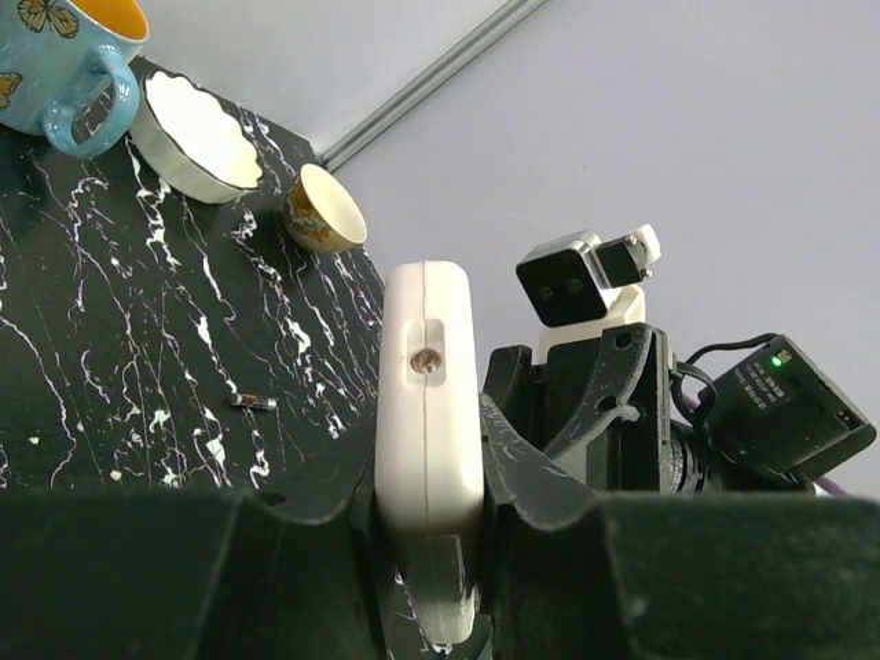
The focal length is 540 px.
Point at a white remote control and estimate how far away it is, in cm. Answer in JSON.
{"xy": [429, 453], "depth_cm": 8.4}
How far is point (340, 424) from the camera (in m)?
0.55
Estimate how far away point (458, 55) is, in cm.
82.6
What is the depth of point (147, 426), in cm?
36.4
